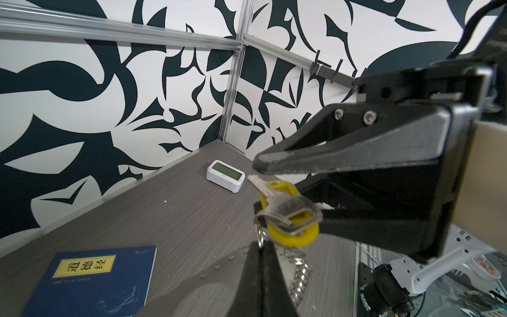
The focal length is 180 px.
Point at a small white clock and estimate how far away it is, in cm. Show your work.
Pixel: (225, 176)
Edges: (207, 167), (242, 184)
Size in the image = √((242 − 207)² + (184 − 167)²) = 39 px
Actual size ≈ 14.2 cm
Distance from the camera = focal length × actual size ÷ size in the image = 180 × 14.2 ÷ 39 = 65.5 cm
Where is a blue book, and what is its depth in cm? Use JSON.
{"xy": [90, 283], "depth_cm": 35.4}
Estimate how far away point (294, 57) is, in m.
0.65
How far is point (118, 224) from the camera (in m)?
0.46
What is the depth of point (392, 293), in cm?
41.5
